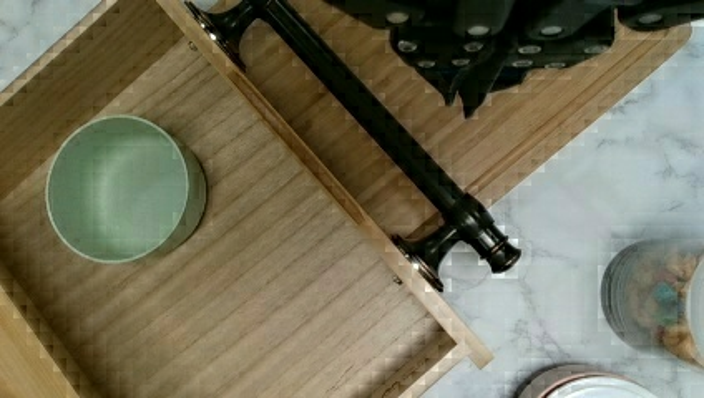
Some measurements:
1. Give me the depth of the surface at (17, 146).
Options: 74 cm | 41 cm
41 cm
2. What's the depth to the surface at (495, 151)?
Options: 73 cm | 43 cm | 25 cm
43 cm
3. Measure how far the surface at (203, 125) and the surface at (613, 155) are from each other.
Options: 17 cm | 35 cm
35 cm
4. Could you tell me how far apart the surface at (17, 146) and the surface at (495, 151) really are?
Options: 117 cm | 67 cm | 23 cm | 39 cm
39 cm
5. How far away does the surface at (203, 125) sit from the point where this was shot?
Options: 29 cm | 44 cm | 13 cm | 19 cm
44 cm
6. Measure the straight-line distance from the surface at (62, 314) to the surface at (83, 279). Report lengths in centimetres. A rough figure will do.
3 cm.
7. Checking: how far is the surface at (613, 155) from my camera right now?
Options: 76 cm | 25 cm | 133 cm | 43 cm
43 cm
